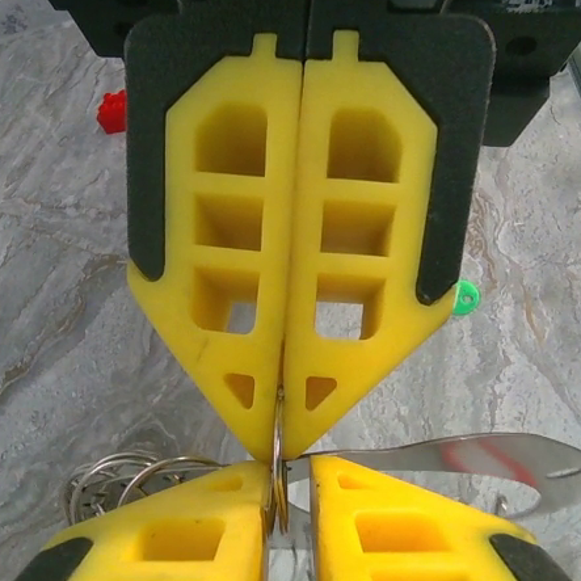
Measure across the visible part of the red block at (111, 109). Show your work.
Actual size ≈ 3.5 cm
Opposite edges: (111, 93), (111, 133)
Size in pixels = 133 - 93 = 40 px
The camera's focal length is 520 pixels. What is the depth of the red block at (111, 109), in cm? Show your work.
Depth = focal length · actual size / size in pixels = 520 · 3.5 / 40 = 45.5 cm
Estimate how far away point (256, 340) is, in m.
0.080
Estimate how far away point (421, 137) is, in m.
0.072
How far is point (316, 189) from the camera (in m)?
0.075
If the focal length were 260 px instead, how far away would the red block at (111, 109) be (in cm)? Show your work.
Depth = focal length · actual size / size in pixels = 260 · 3.5 / 40 = 22.8 cm
